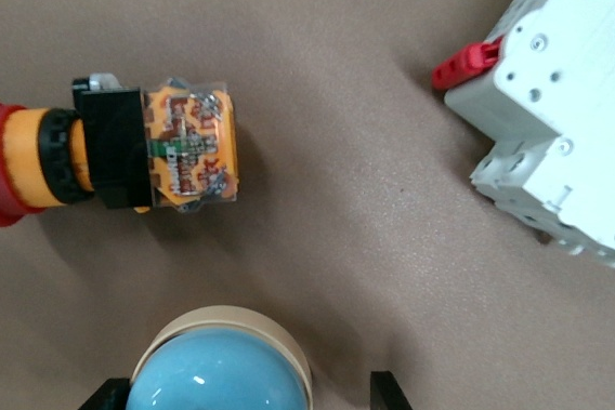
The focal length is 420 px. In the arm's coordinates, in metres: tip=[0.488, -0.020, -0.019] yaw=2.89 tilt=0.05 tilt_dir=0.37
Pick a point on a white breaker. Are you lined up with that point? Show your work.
White breaker: at (549, 102)
Spot straight below the gripper: (250, 381)
Gap right in the image ≈ 0.080 m
Gap up in the image ≈ 0.097 m
Image right, in the arm's axes = (cos(yaw), sin(yaw)) = (cos(2.89), sin(2.89)) = (-0.969, 0.249)
Image up, in the arm's axes = (-sin(yaw), cos(yaw)) = (-0.249, -0.969)
Move = gap right · image right + gap up · image up = 0.080 · (-0.969, 0.249) + 0.097 · (-0.249, -0.969) = (-0.102, -0.074) m
New position = tip + move = (0.488, -0.020) + (-0.102, -0.074) = (0.386, -0.094) m
Distance to move = √((-0.102)² + (-0.074)²) = 0.126 m
Lined up (within 0.02 m)? 0.126 ≥ 0.02, so no
